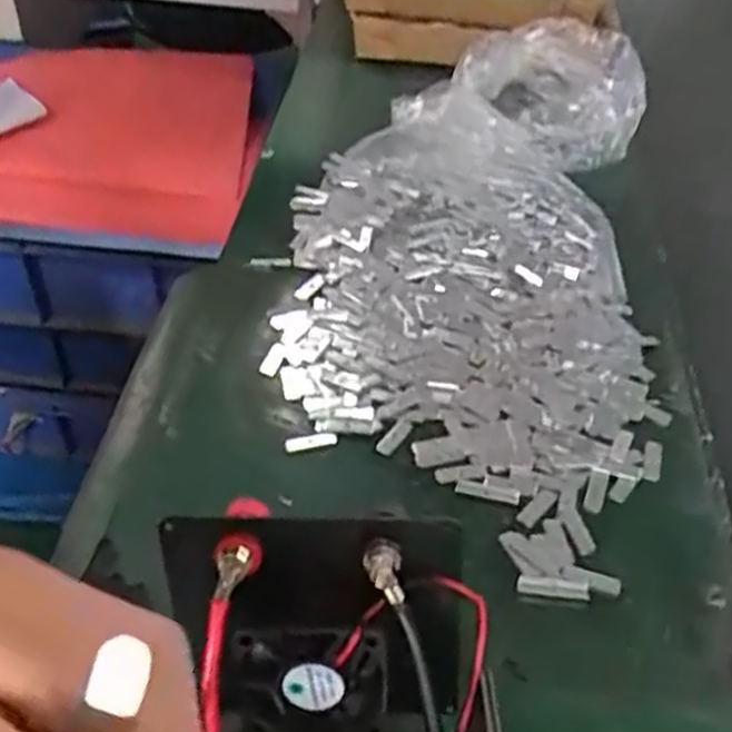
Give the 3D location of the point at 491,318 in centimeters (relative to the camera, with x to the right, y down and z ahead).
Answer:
(7.2, -2.7, 48.0)

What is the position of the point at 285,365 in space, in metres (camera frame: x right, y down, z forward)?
(-0.043, 0.000, 0.452)

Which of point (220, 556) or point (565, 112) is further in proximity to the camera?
point (565, 112)

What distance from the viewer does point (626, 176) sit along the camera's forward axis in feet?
2.180

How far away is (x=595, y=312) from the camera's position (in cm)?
48.8

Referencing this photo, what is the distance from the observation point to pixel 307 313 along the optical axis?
1.586 feet

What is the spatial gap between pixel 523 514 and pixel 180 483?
6.74 inches

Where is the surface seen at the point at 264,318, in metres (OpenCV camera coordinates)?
(-0.058, -0.027, 0.483)

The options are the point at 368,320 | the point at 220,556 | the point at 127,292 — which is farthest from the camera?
the point at 127,292

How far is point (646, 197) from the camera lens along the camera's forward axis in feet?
2.262

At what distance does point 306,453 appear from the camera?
41.7cm

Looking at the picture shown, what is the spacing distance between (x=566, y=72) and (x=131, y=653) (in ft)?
2.125

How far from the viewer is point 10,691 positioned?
0.155 meters

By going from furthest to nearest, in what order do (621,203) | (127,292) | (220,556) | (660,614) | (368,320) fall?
1. (127,292)
2. (621,203)
3. (368,320)
4. (660,614)
5. (220,556)

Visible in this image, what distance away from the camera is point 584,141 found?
62.0 cm

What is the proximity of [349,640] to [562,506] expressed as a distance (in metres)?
0.158

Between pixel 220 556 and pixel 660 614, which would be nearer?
pixel 220 556

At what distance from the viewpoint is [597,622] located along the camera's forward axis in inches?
13.69

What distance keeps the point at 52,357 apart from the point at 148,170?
0.735 ft

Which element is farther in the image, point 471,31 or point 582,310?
point 471,31

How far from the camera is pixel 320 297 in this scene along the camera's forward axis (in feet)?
1.609

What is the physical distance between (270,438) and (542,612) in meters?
0.157

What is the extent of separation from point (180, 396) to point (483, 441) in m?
0.159
